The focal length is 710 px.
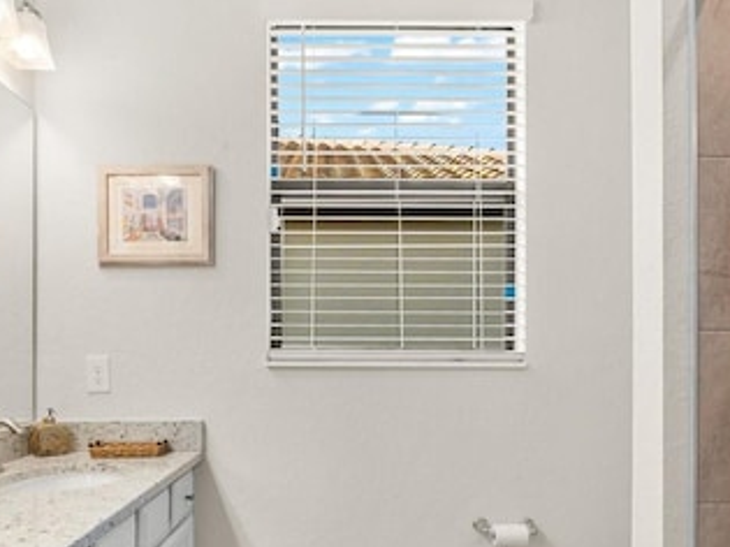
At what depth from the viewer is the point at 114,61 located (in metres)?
2.43

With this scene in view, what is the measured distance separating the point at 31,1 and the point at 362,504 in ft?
6.73

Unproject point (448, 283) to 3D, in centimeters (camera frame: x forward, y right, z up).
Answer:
(247, 28, -4)

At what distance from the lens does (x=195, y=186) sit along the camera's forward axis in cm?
239

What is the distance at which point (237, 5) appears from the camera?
2.48 metres

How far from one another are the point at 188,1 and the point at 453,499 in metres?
1.92

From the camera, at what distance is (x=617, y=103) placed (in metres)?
2.53

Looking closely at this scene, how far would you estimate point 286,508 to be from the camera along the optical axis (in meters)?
2.32

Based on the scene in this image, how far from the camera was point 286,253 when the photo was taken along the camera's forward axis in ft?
8.02

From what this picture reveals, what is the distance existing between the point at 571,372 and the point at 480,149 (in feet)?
2.69

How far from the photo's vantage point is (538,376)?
2431 millimetres

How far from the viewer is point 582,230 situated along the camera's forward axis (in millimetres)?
2487

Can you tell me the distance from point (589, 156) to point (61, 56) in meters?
1.83

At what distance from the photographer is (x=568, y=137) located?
2509 mm

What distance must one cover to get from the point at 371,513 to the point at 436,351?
595 millimetres

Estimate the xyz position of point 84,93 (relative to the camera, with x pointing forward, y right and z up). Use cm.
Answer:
(241, -96, 61)

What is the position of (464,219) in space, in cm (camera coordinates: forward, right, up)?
(250, 33, 18)

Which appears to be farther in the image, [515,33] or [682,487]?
[515,33]

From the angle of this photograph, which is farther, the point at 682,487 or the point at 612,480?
the point at 612,480

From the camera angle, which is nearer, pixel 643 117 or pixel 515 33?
pixel 643 117

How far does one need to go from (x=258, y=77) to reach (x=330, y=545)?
1.61 metres
